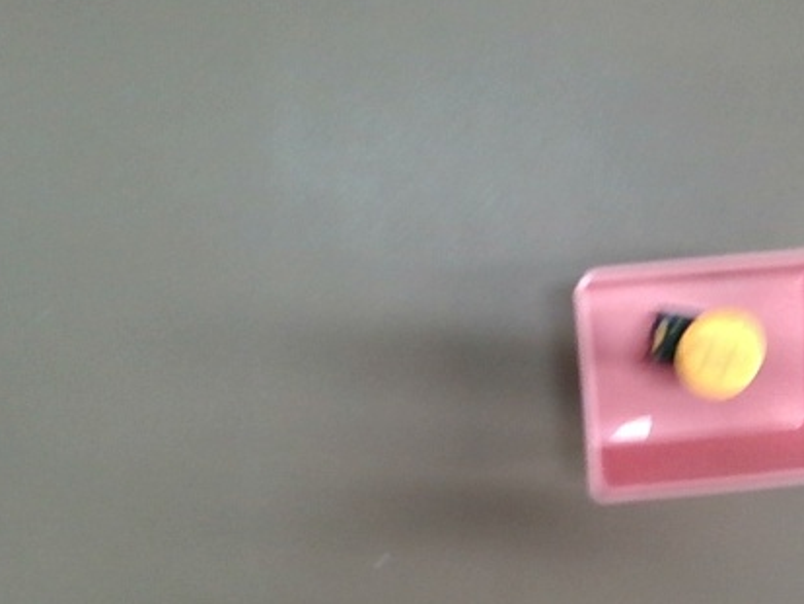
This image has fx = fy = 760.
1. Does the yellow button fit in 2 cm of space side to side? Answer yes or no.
No
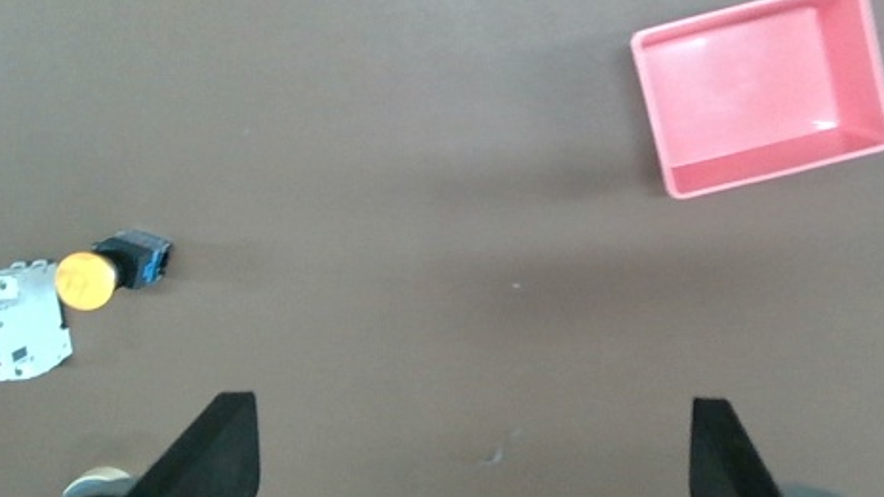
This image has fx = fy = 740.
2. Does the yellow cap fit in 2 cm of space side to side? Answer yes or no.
No
